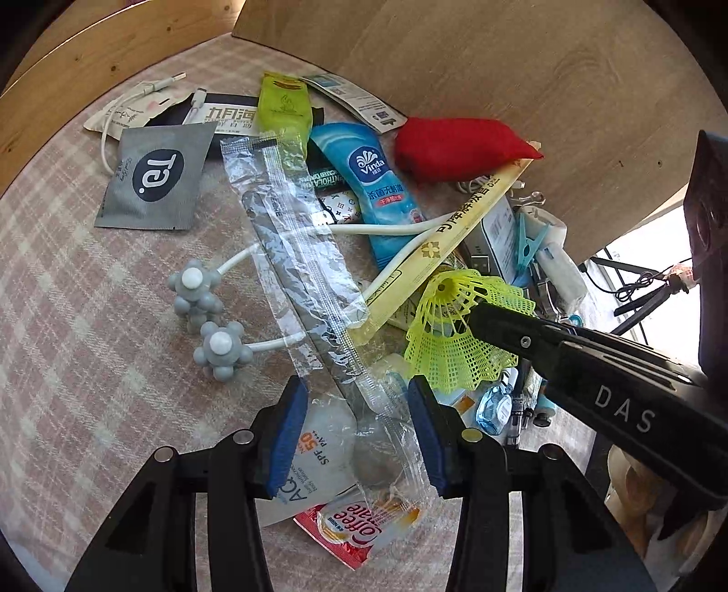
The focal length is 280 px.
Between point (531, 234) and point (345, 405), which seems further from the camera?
point (531, 234)

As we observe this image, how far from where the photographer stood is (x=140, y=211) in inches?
4.70

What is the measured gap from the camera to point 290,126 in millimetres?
137

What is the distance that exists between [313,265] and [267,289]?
2.3 cm

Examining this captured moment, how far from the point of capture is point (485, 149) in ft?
0.56

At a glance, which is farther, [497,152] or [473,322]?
[497,152]

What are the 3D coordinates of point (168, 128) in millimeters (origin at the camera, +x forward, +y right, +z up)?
(120, -124, 117)

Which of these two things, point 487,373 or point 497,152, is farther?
point 497,152

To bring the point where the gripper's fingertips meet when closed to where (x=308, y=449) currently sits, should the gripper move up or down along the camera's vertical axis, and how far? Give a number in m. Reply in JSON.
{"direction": "down", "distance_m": 0.025}

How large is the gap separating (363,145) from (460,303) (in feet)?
0.43

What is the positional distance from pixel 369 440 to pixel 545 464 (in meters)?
0.08

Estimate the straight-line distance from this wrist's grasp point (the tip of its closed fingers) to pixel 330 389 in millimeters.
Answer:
19

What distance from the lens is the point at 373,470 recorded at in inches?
4.49

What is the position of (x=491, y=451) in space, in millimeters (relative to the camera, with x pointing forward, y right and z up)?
(67, 38, -41)

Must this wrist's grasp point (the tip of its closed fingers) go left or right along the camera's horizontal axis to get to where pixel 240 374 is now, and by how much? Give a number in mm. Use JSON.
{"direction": "left", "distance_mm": 59}

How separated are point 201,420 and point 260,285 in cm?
7.8

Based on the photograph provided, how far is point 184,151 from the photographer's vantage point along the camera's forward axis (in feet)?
0.41

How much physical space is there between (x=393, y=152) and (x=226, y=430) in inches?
9.31

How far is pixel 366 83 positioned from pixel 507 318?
275 mm

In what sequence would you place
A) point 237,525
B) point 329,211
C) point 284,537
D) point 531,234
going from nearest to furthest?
point 237,525
point 284,537
point 329,211
point 531,234

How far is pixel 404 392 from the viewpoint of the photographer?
12.6 cm

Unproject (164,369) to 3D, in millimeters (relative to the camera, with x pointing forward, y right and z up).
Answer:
(113, -98, -30)

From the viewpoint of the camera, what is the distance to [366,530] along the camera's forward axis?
0.12 metres

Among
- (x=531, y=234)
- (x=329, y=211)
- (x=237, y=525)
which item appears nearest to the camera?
(x=237, y=525)

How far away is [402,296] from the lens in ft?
0.48

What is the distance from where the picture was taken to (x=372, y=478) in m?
0.12

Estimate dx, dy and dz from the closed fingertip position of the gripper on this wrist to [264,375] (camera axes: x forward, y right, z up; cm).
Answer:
(0.3, -4.8, 0.1)
